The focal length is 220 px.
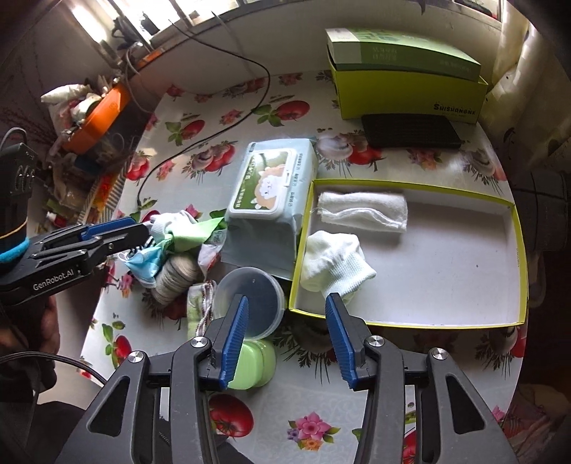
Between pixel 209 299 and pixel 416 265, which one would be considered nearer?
pixel 416 265

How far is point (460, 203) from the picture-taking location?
0.684 ft

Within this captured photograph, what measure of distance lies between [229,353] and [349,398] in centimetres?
18.9

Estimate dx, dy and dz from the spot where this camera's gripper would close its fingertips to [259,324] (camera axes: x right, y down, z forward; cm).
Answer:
(-2.4, 3.8, 5.9)

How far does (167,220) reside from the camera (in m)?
0.28

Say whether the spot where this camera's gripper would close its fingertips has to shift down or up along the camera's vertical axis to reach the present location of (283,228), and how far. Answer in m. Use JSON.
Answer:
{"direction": "up", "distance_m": 0.050}

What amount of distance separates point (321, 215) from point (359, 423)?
9.76 inches

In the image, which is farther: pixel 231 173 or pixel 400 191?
pixel 231 173

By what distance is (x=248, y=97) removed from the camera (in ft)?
1.41

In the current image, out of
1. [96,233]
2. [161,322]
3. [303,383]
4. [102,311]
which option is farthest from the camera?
[102,311]

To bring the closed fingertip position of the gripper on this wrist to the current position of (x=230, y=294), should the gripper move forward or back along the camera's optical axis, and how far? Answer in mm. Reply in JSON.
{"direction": "forward", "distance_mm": 76}

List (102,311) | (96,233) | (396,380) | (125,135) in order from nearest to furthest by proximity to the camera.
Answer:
(396,380) → (96,233) → (102,311) → (125,135)

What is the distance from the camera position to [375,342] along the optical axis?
0.07m

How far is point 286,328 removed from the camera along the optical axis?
0.774 feet

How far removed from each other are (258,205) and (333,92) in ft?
1.07

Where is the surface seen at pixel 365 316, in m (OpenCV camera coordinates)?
(0.084, 0.078, 0.212)

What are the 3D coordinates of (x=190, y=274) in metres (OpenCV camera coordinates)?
(-0.121, 0.041, 0.260)

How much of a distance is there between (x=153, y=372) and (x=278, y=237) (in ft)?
0.57

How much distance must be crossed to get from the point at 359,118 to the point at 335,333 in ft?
1.15

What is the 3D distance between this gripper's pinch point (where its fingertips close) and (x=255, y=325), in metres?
0.08

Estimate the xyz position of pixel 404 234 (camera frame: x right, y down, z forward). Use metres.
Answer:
(0.138, -0.010, 0.228)

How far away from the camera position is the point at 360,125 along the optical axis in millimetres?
310

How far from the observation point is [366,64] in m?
0.21

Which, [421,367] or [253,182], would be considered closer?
[421,367]

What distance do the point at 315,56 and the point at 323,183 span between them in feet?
1.17

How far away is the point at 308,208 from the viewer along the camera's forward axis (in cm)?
24.4

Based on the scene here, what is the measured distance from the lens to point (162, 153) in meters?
0.44
